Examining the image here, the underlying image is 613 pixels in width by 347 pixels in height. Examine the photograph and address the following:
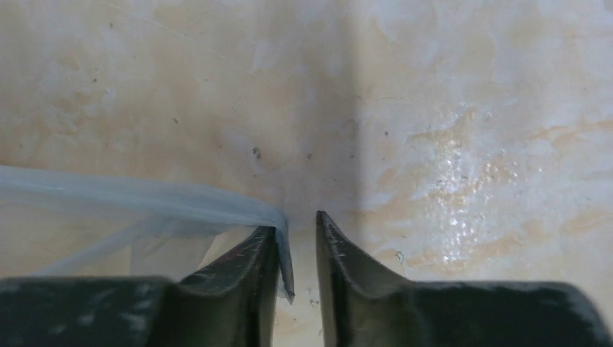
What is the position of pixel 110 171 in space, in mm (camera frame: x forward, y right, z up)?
(170, -107, 2)

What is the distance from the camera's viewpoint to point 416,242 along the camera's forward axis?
0.15 meters

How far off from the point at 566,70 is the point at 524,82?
1.5cm

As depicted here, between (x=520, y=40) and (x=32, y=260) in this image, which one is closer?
(x=520, y=40)

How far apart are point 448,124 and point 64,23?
191mm

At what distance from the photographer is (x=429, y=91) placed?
0.13 meters

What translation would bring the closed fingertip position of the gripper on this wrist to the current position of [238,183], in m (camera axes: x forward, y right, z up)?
(0.008, -0.030, 0.017)

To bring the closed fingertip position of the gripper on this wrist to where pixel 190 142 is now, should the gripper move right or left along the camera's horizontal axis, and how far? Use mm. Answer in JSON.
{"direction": "left", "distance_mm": 54}

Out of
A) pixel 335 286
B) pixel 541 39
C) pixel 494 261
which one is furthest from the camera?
pixel 494 261

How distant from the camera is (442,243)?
0.471 feet

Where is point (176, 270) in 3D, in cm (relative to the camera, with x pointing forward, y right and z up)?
(17.8, -7.5, -5.4)

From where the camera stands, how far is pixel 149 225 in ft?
0.57

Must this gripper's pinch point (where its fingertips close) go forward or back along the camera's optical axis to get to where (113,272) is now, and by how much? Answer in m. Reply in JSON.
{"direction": "forward", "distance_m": 0.039}

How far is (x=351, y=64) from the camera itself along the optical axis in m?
0.13

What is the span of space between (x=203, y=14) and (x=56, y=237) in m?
0.16

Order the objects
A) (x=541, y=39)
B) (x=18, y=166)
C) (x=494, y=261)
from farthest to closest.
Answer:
(x=18, y=166), (x=494, y=261), (x=541, y=39)

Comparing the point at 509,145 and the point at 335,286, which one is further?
the point at 509,145

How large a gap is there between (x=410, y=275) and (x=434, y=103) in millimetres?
81

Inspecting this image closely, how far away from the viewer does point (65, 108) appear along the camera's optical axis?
166 mm

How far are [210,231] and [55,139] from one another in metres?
0.10

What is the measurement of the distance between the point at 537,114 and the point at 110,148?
20.3 centimetres

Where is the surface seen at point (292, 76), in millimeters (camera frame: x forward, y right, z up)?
(140, -6, 44)

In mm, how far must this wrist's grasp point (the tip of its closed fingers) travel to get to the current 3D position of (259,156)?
35

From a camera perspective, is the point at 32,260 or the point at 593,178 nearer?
the point at 593,178

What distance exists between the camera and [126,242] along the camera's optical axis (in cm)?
18.0

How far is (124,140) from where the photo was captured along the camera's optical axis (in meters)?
0.16

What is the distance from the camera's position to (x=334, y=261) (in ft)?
0.30
